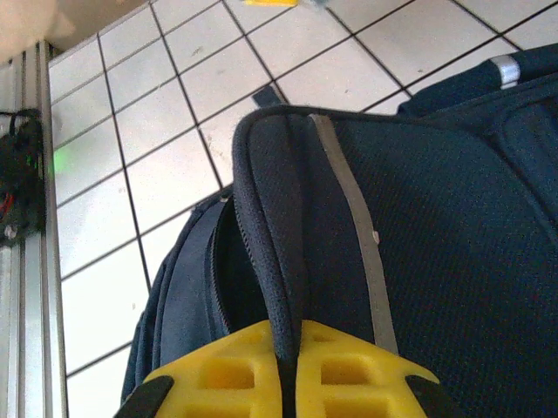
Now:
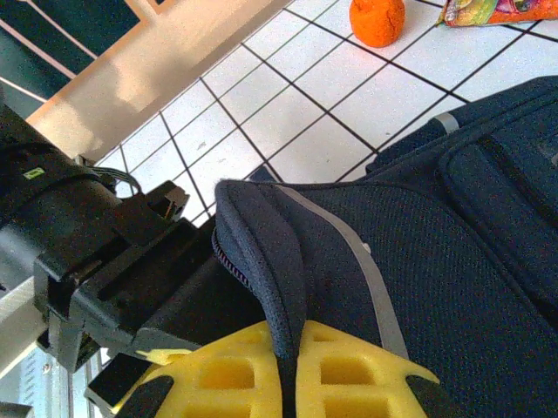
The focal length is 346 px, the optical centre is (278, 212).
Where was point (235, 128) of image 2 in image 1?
[241, 37]
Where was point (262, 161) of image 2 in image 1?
[269, 80]
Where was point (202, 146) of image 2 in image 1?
[198, 52]
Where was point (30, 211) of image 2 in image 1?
moved
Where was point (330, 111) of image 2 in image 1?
[357, 34]
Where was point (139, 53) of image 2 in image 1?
out of view
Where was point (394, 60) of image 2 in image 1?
out of view
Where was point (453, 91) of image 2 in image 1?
[505, 34]
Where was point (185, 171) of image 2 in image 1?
[174, 78]
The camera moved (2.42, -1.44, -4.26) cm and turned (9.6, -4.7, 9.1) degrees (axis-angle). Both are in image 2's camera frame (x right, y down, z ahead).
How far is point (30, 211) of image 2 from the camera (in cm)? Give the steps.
Match in image 1: it moved, so can't triangulate
Estimated depth ≈ 13.4 cm
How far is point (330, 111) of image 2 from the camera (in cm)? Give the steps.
Match in image 1: (357, 34)
Lens distortion: small
With the camera's turn undone = (357, 34) rotated by (-9.6, 4.7, -9.1) degrees = (357, 88)
Shift in x = 357 − 330 = 27 px
Pixels from centre = 357 − 278 = 79 px
Depth = (focal length × move right − pixels from centre × move ahead) / shift = (346 × 2.42 − 79 × (-4.26)) / 27 = (837.32 − (-336.54)) / 27 = 1173.86 / 27 = 43.5 cm
